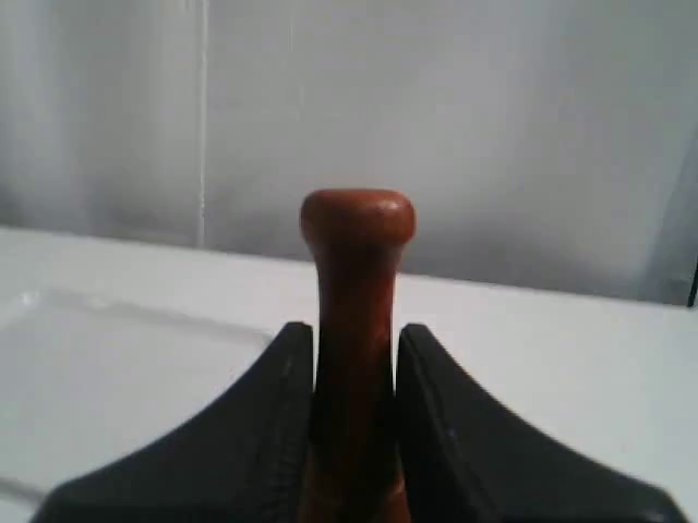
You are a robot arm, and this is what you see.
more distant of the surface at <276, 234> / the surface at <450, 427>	the surface at <276, 234>
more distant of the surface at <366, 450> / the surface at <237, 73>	the surface at <237, 73>
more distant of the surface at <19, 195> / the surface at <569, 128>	the surface at <19, 195>
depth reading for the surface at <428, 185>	66.0 cm
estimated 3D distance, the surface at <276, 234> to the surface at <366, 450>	63.1 cm
